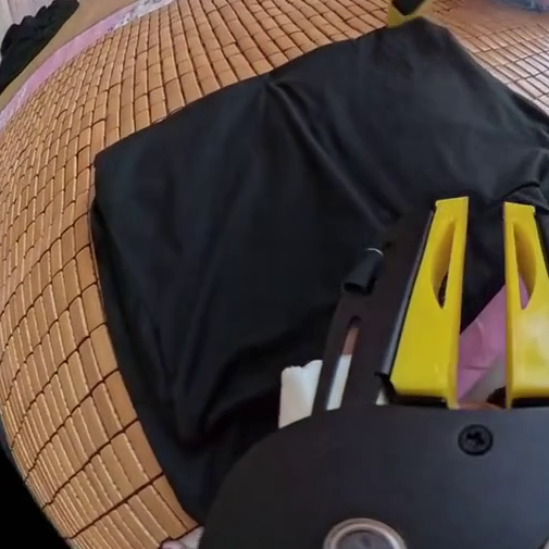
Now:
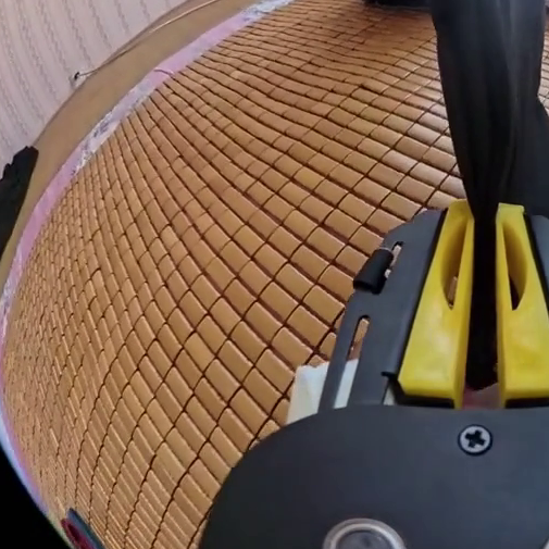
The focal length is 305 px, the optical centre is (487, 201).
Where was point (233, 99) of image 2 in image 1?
[307, 12]
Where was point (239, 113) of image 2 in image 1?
[310, 26]
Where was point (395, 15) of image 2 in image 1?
out of view
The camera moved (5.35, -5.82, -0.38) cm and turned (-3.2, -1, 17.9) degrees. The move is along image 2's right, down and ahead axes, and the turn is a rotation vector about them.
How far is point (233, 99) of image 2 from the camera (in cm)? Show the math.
Same point in image 1: (307, 12)
Lens distortion: too large to triangulate
Depth ≈ 40.2 cm
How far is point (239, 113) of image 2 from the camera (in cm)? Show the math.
Same point in image 1: (310, 26)
Lens distortion: too large to triangulate
Depth ≈ 38.4 cm
